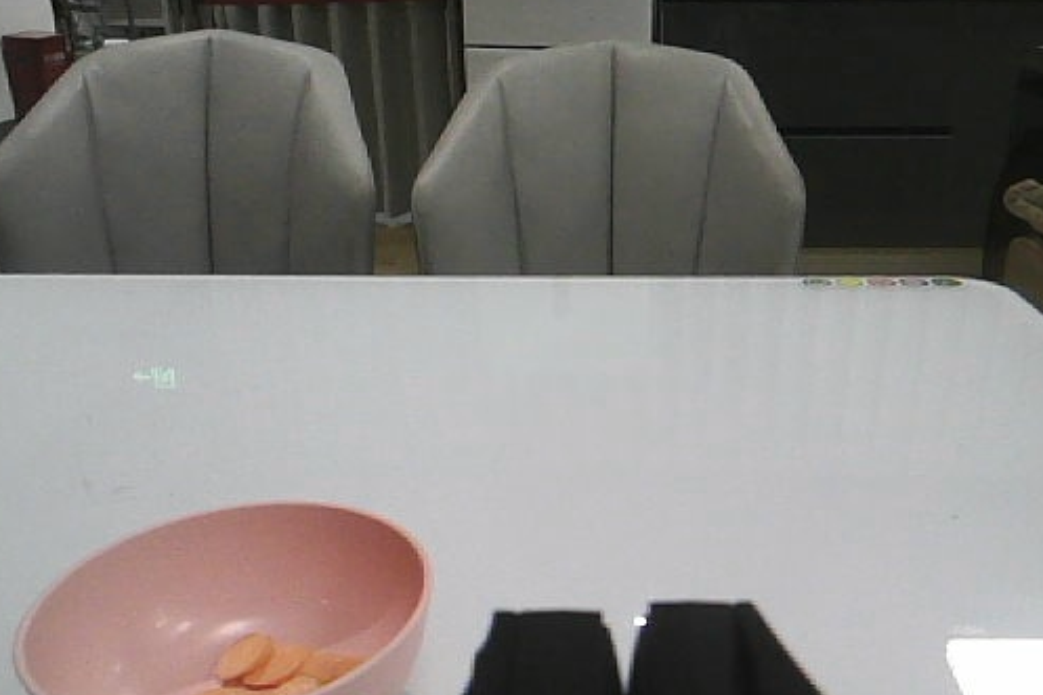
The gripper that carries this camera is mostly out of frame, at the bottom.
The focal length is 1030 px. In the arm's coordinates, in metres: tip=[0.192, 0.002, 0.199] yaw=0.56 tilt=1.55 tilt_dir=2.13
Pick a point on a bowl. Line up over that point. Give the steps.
Bowl: at (124, 641)
Spot straight below the gripper: (626, 686)
Error right in the picture ≈ -0.188 m
Error up in the picture ≈ 0.226 m
Picture right, in the arm's axes = (cos(yaw), sin(yaw)) = (cos(0.56), sin(0.56)) = (0.847, 0.531)
Picture up, in the arm's axes = (-sin(yaw), cos(yaw)) = (-0.531, 0.847)
Move = error right · picture right + error up · picture up = -0.188 · (0.847, 0.531) + 0.226 · (-0.531, 0.847) = (-0.279, 0.092) m
Goal = tip + move = (0.192, 0.002) + (-0.279, 0.092) = (-0.087, 0.094) m
Distance to move = √((-0.279)² + 0.092²) = 0.294 m
Lined up before the move (within 0.02 m)? 0.294 ≥ 0.02, so no
